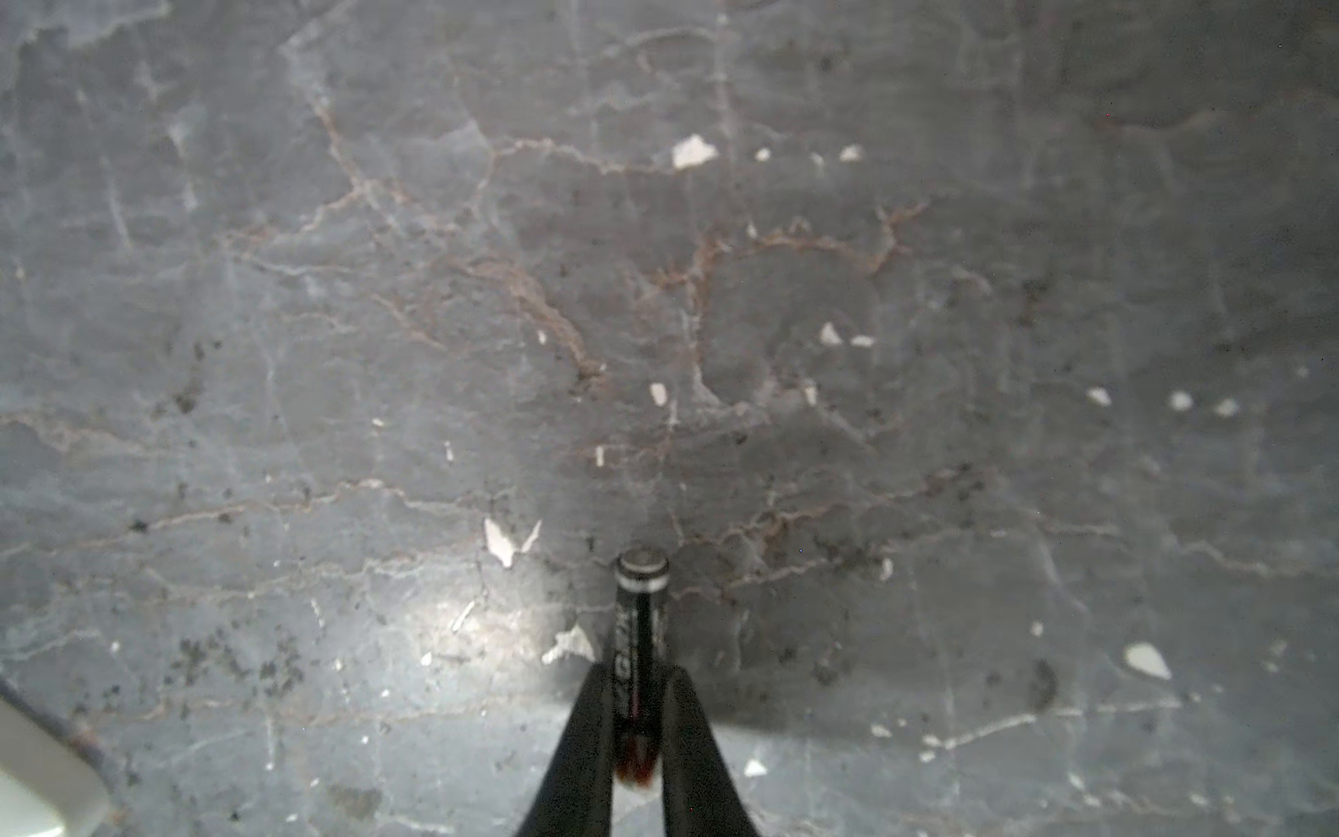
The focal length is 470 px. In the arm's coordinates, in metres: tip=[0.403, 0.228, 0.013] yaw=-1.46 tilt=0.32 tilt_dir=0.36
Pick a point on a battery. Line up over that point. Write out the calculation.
Battery: at (639, 660)
Going straight down, the gripper lands at: (636, 687)
Gap right in the image ≈ 0.001 m
Gap up in the image ≈ 0.007 m
Image right, in the arm's axes = (cos(yaw), sin(yaw)) = (cos(-1.46), sin(-1.46)) = (0.111, -0.994)
Image up, in the arm's axes = (-sin(yaw), cos(yaw)) = (0.994, 0.111)
Move = gap right × image right + gap up × image up = 0.001 × (0.111, -0.994) + 0.007 × (0.994, 0.111) = (0.007, 0.000) m
Goal = tip + move = (0.403, 0.228) + (0.007, 0.000) = (0.410, 0.228) m
Length of the move = √(0.007² + 0.000²) = 0.007 m
Already lined up (within 0.02 m)? 0.007 < 0.02, so yes
